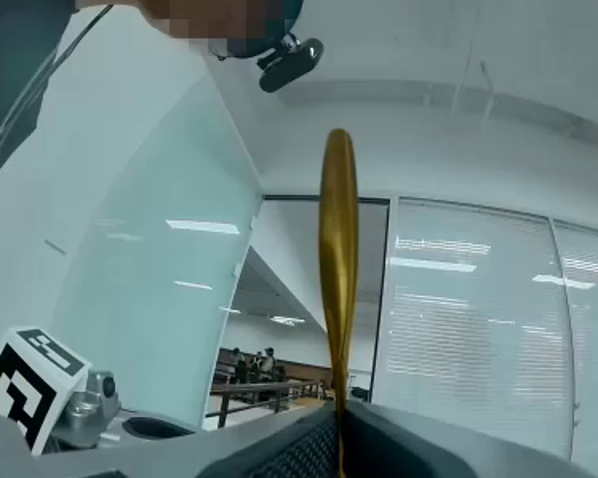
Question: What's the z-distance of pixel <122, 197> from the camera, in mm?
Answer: 815

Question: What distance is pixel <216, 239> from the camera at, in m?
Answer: 1.270

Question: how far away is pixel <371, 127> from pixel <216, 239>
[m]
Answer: 1.600

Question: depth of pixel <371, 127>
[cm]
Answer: 199.4

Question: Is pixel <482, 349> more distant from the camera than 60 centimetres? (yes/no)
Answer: yes

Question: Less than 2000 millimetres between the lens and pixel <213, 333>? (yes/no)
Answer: yes

